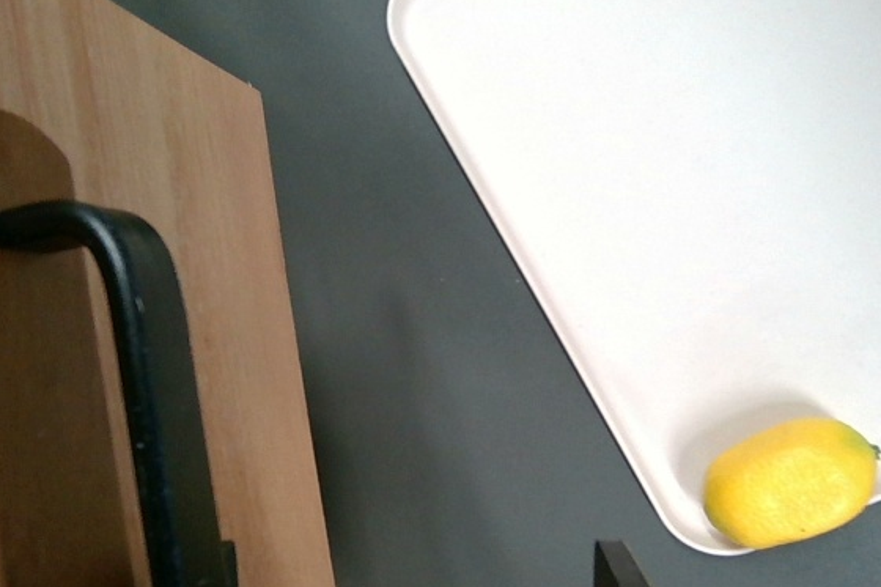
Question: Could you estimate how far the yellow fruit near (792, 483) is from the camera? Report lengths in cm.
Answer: 28.8cm

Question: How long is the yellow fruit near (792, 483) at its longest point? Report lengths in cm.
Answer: 8.4cm

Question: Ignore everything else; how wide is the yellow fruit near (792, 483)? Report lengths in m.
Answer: 0.053m

